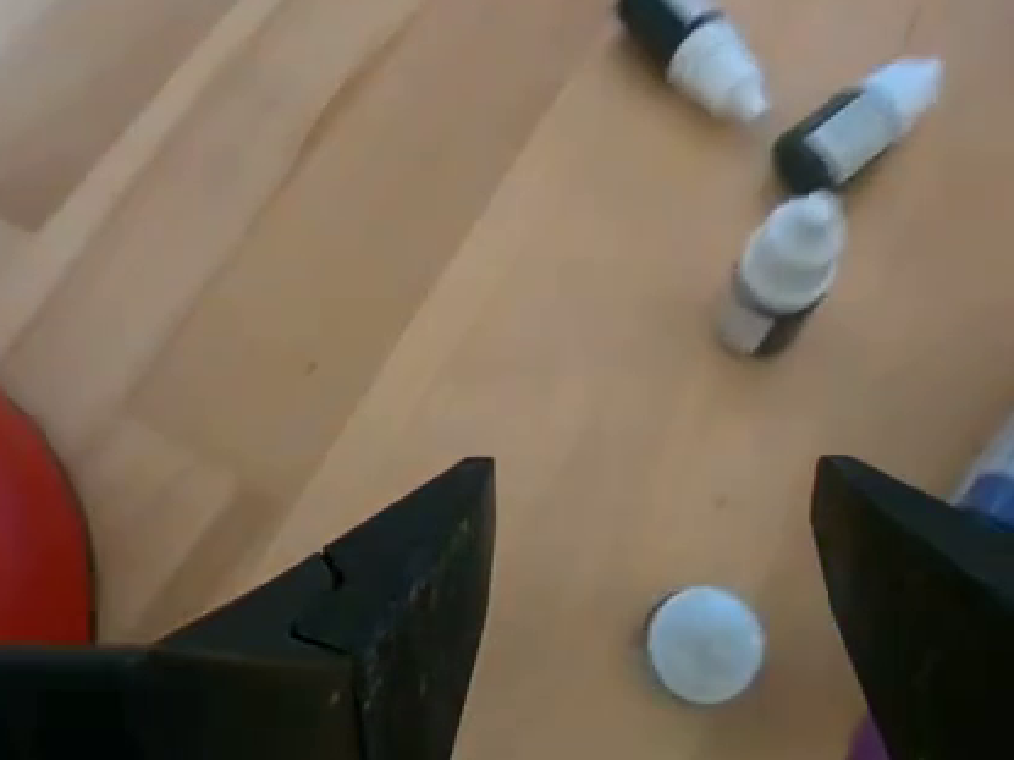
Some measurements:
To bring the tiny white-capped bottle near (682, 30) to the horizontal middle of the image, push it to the left.
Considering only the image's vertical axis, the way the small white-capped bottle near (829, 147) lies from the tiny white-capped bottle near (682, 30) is down.
